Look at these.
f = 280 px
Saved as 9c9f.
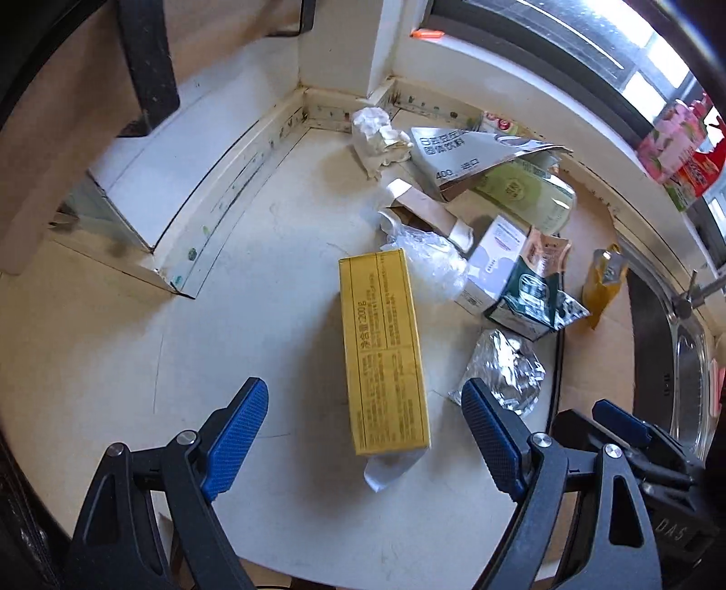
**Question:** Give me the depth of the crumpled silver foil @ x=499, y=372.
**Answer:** ~7.1 inches

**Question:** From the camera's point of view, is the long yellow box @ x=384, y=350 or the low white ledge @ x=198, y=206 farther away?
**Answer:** the low white ledge

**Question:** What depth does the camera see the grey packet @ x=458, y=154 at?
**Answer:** ~9.2 inches

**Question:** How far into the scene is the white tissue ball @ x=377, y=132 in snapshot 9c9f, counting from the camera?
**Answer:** ~8.7 inches

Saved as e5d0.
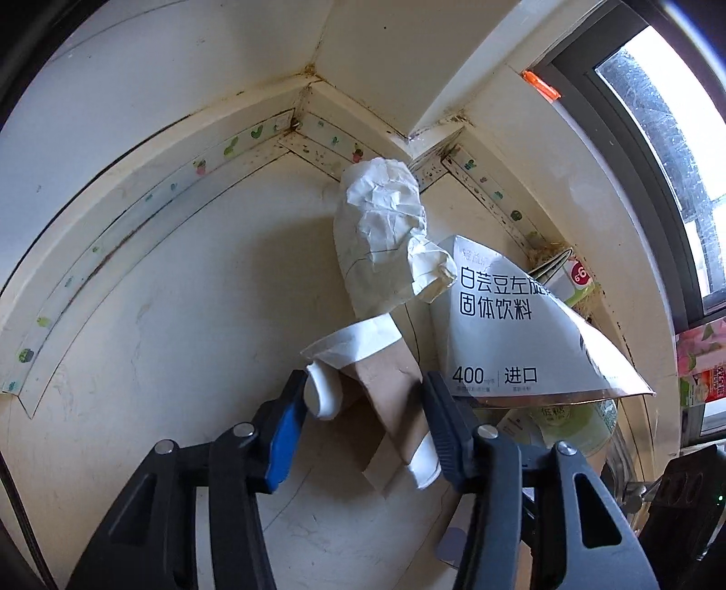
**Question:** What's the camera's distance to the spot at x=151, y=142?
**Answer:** ~3.4 inches

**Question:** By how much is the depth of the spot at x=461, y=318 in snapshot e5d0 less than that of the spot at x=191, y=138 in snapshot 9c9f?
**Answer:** 1.1 inches

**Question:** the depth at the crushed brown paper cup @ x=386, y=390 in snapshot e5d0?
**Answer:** ~4.0 inches

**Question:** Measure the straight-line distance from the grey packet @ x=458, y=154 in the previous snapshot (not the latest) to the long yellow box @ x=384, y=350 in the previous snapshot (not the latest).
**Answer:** ~8.2 inches

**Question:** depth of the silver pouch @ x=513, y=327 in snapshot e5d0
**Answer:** ~5.0 inches

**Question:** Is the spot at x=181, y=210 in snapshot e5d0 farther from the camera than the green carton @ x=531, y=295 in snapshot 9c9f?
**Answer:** nope

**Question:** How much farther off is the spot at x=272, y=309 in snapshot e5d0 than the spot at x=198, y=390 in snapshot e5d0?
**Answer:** ~1.0 inches

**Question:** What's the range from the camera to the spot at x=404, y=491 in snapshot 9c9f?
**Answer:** ~6.7 inches

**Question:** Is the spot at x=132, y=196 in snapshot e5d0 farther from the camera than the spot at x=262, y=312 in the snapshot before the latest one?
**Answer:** nope

